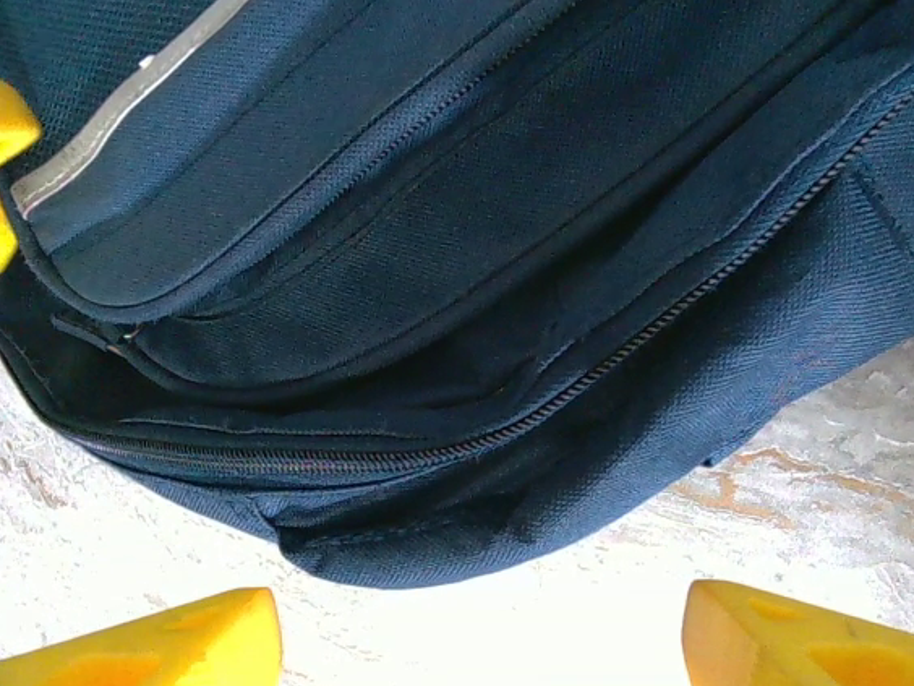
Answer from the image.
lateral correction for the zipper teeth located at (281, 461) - left
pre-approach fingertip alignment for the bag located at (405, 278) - left by 0.017 meters / up by 0.029 meters
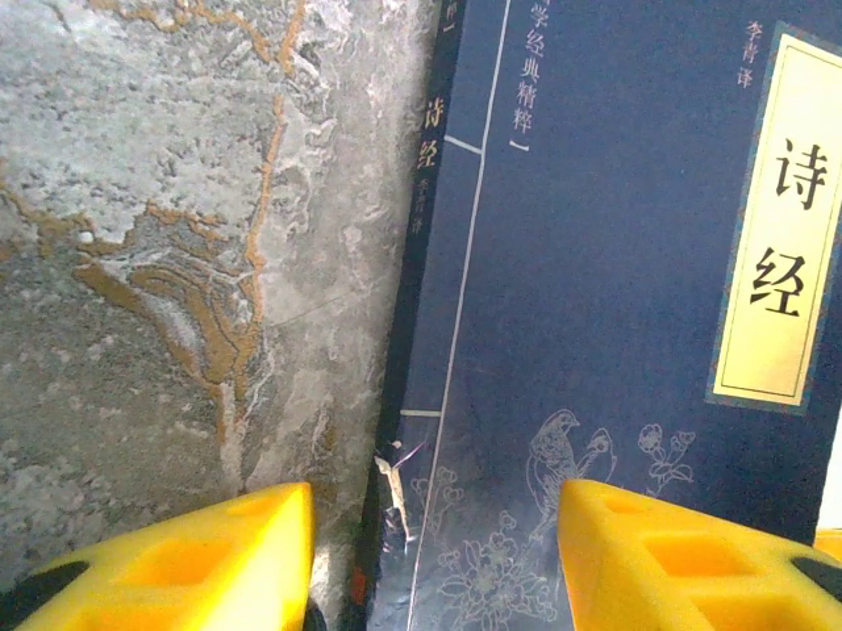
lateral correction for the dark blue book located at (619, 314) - right
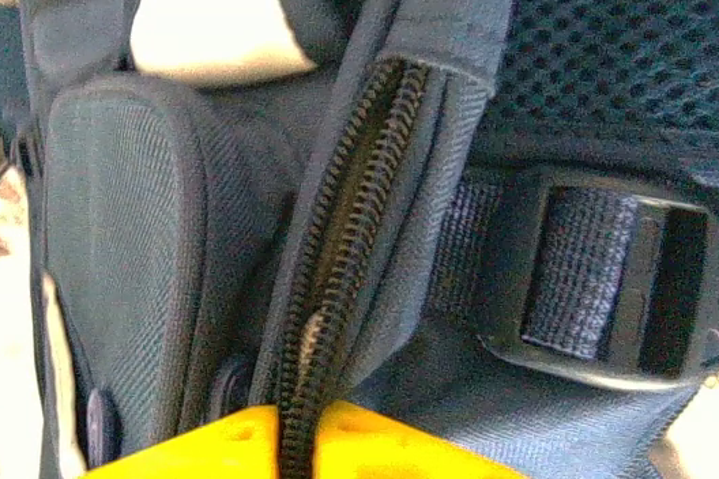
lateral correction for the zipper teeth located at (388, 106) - right
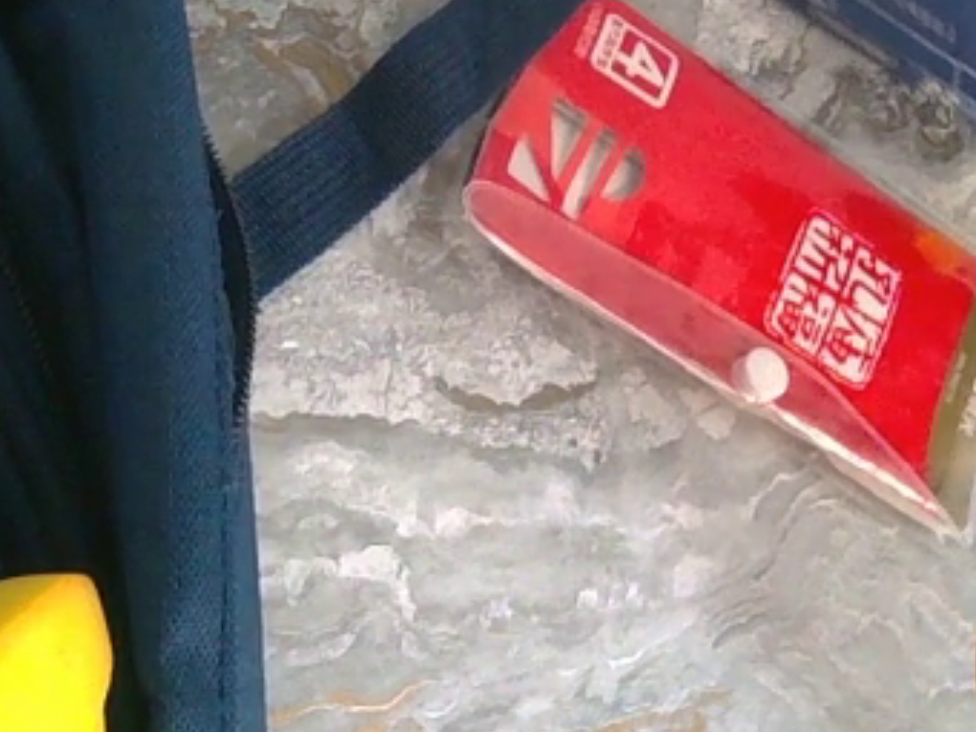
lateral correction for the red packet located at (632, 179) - right
